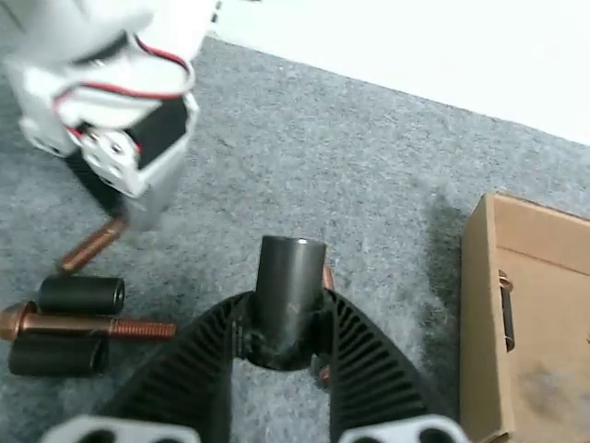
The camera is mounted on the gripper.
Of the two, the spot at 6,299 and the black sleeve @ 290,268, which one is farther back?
The spot at 6,299
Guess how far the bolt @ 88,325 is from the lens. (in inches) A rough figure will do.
7 in
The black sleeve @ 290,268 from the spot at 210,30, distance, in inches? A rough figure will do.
15 in
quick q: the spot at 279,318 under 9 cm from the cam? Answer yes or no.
No
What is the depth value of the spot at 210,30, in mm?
426 mm
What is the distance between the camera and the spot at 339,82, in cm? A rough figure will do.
41 cm
